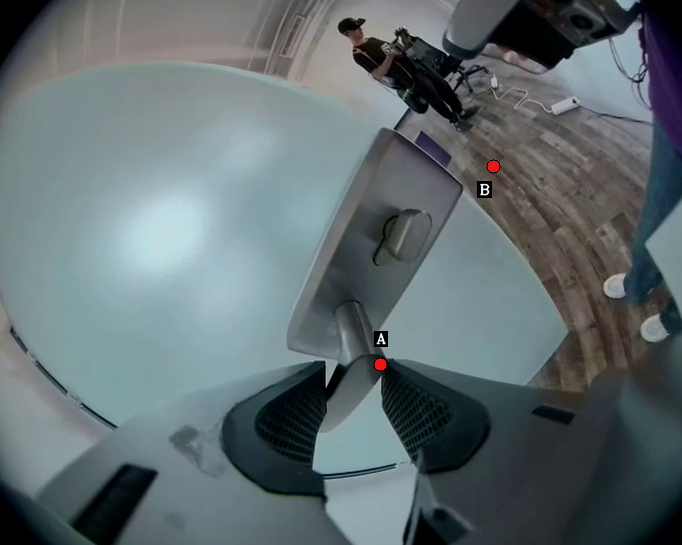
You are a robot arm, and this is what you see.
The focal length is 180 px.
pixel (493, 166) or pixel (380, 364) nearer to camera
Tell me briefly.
Checking pixel (493, 166) against pixel (380, 364), the one with less depth is pixel (380, 364).
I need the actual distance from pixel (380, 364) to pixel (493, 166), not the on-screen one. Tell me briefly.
Measured in 3D, the distance from pixel (380, 364) to pixel (493, 166) is 169.7 cm.
